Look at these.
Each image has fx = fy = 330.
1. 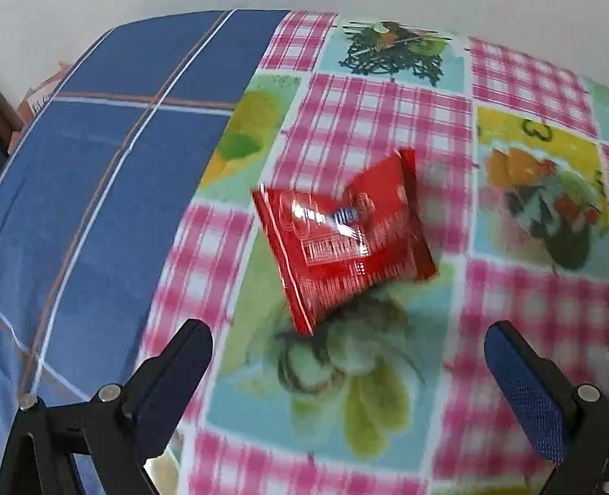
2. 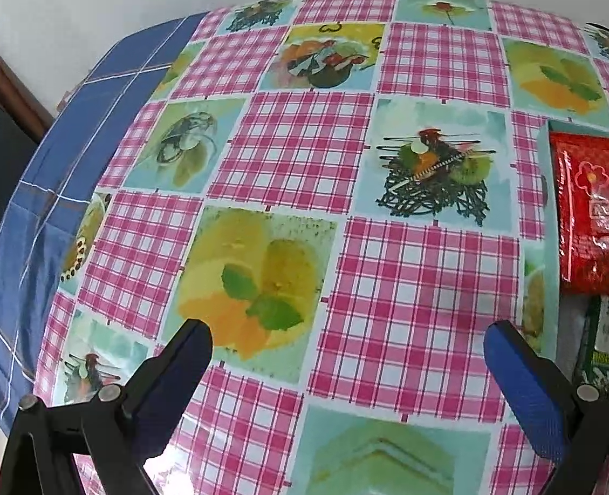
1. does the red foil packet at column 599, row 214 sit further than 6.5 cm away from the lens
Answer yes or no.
yes
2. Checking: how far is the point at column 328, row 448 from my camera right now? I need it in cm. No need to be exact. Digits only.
17
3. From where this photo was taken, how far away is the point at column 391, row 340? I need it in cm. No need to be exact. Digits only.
19
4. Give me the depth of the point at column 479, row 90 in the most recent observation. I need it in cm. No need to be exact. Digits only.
24
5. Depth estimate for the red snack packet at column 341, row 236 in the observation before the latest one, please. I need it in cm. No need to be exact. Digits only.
13
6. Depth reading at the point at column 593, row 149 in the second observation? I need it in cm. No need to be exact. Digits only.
16
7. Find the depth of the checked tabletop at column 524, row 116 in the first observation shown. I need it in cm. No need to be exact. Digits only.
19
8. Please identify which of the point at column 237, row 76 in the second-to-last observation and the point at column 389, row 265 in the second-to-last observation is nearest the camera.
point at column 389, row 265 in the second-to-last observation
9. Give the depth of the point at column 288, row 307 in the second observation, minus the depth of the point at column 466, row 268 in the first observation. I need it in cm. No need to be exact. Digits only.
5
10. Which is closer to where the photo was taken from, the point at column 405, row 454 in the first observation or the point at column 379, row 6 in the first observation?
point at column 405, row 454 in the first observation
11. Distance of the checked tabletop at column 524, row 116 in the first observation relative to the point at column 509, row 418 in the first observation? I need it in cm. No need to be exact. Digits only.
21
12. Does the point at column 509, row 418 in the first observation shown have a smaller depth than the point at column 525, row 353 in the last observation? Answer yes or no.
no
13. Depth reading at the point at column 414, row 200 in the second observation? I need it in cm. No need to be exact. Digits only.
22
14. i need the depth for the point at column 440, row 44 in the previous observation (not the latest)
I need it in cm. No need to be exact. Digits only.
22
